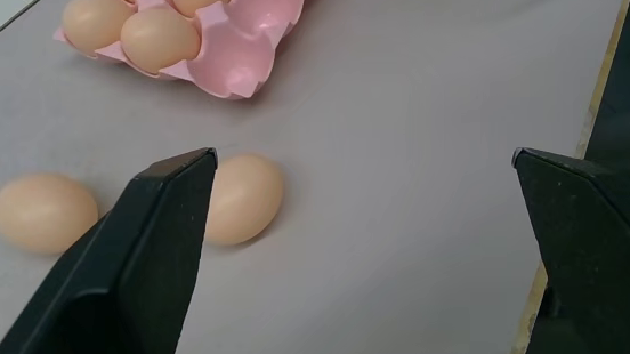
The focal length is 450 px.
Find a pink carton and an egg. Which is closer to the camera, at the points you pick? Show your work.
Pink carton: at (244, 31), depth ≈ 27.5 cm
Egg: at (247, 196), depth ≈ 20.7 cm
Depths: 20.7 < 27.5
Answer: egg
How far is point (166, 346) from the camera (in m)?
0.072
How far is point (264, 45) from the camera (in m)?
0.264
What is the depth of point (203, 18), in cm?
26.5
